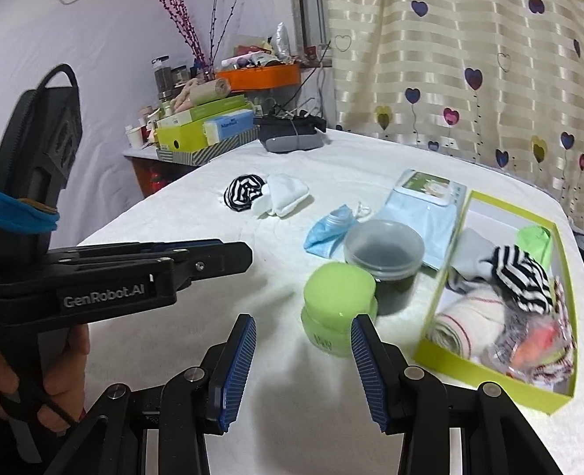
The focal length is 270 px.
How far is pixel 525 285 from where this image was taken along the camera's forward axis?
0.141 meters

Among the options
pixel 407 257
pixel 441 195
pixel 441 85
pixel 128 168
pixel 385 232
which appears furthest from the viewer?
pixel 128 168

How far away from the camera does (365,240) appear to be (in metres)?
0.227

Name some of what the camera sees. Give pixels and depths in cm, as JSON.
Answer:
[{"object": "mask", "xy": [331, 231], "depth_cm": 28.3}, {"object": "striped sock", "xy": [243, 192], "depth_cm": 39.6}, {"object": "green jar", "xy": [340, 302], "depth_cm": 17.4}]

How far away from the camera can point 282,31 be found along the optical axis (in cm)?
79.1

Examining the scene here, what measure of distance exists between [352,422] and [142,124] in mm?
1287

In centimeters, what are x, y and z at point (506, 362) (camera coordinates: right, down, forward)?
(15.5, 8.8, 13.4)

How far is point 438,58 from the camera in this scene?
1.759 ft

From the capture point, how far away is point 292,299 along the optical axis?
25.4cm

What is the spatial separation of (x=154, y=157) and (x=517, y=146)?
112.8 centimetres

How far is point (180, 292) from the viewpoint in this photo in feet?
0.902

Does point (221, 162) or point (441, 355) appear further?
point (221, 162)

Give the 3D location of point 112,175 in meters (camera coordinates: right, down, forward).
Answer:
(-0.827, -0.297, 1.031)

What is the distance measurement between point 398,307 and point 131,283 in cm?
21.1

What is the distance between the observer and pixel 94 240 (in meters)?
0.392

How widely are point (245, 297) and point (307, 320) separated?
9.0 centimetres

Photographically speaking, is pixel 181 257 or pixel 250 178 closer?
pixel 181 257

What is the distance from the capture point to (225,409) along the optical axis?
0.063m
